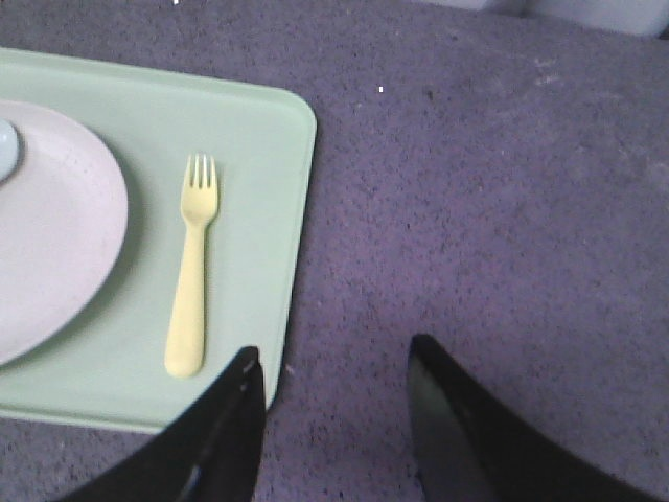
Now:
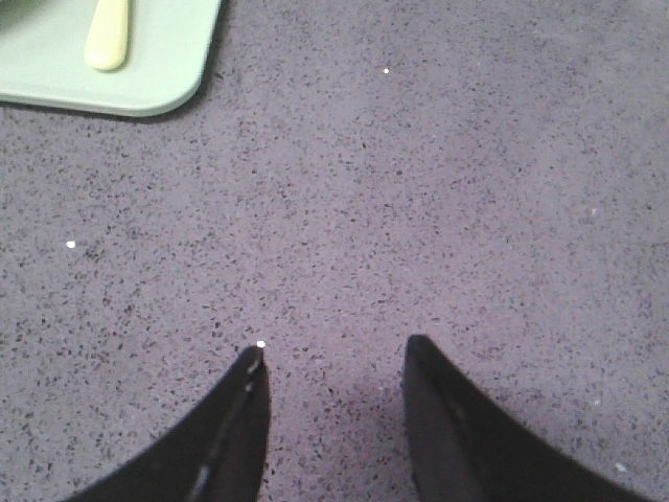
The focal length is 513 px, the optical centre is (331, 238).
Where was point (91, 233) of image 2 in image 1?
out of view
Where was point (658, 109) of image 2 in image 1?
out of view
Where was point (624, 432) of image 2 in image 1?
out of view
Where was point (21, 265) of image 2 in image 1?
out of view
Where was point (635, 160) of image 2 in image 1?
out of view
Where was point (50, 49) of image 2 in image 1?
[129, 349]
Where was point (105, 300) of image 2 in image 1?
out of view
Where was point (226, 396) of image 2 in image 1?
on the gripper
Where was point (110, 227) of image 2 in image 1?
out of view
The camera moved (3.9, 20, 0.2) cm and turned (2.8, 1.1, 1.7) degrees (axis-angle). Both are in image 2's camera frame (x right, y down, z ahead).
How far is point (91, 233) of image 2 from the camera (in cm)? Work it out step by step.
Same point in image 1: out of view, so can't triangulate
Estimated depth ≈ 25.8 cm
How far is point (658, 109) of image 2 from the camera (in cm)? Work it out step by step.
Same point in image 1: out of view, so can't triangulate
Estimated depth ≈ 34.3 cm
